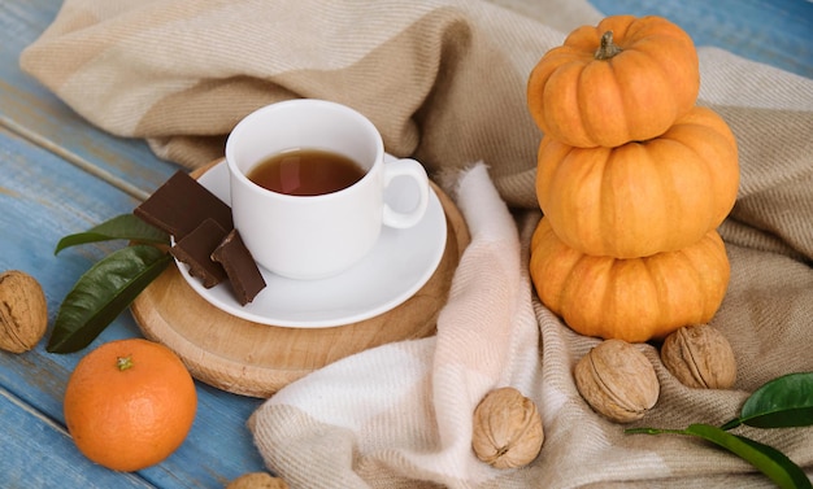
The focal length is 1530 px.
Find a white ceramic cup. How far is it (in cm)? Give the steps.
Location: (320, 215)
Endpoints: (226, 148), (411, 226)
Span in the image = √((411 − 226)² + (226 − 148)²) = 201 px
Physical span ≈ 10.2 cm
Depth = focal length × physical span ÷ span in the image = 1530 × 10.2 ÷ 201 = 77.6 cm
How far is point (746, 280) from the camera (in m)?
0.828
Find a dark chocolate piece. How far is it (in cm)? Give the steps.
Location: (183, 206)
Endpoints: (135, 208), (230, 208)
Span in the image = 230 − 135 = 95 px
Physical span ≈ 4.9 cm
Depth = focal length × physical span ÷ span in the image = 1530 × 4.9 ÷ 95 = 78.9 cm
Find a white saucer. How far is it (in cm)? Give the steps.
Location: (344, 288)
Endpoints: (196, 291), (438, 262)
Span in the image = √((438 − 196)² + (291 − 262)²) = 244 px
Physical span ≈ 12.6 cm
Depth = focal length × physical span ÷ span in the image = 1530 × 12.6 ÷ 244 = 79.0 cm
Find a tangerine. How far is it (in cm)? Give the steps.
Location: (130, 404)
Endpoints: (79, 450), (179, 358)
Span in the image = √((179 − 79)² + (450 − 358)²) = 136 px
Physical span ≈ 6.4 cm
Depth = focal length × physical span ÷ span in the image = 1530 × 6.4 ÷ 136 = 72.0 cm
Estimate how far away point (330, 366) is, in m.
0.757
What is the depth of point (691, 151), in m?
0.745
